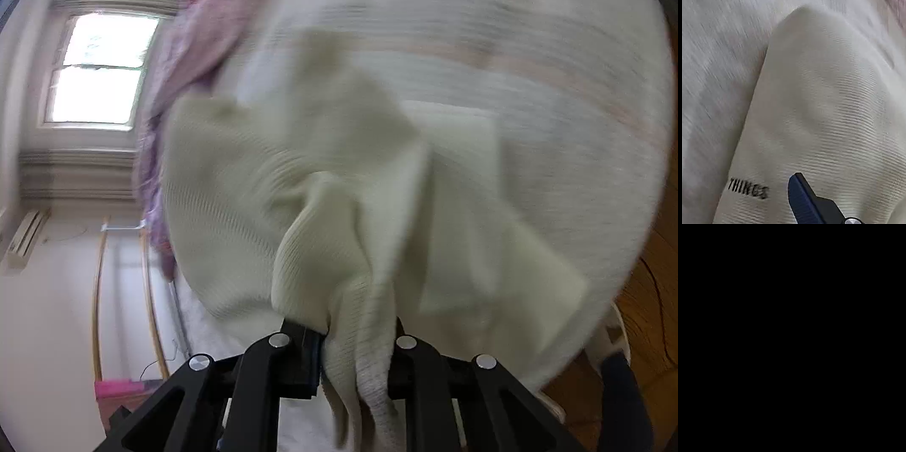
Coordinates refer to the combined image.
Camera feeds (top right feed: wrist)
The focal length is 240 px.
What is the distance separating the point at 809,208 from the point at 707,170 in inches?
4.77

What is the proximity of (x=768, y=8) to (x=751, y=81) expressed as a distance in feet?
0.320

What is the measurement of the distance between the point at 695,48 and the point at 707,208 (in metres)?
0.140

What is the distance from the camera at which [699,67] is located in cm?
19.2

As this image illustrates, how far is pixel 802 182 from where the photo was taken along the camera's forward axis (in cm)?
11.1

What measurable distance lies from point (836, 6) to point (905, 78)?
314 millimetres

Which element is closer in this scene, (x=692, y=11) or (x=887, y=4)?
(x=692, y=11)

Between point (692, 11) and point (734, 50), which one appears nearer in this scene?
point (692, 11)

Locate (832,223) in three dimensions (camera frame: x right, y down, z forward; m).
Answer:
(0.017, 0.041, 0.083)

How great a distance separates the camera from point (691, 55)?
188 millimetres

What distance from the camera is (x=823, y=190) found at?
0.156 meters

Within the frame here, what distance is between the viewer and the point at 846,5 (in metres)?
0.405

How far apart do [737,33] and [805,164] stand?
14.5 centimetres

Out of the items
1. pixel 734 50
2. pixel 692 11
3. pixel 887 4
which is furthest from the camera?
pixel 887 4

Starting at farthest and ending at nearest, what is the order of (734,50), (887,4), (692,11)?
(887,4), (734,50), (692,11)

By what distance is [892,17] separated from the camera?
61.7 centimetres

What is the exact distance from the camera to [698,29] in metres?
0.195

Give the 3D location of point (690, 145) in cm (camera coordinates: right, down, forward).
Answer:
(-8.3, 2.7, 17.9)

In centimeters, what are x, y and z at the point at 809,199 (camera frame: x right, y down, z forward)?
(0.8, 3.7, 9.8)

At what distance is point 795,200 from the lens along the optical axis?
11.1cm

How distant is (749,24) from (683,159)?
15.3 centimetres

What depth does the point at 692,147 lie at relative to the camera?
18.0cm
